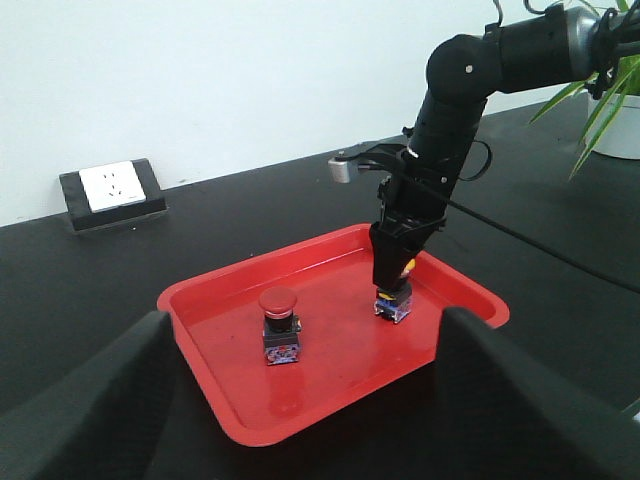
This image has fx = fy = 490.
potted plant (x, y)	(622, 128)
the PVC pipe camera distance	no PVC pipe visible
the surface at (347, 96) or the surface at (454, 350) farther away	the surface at (347, 96)
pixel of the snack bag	snack bag not visible
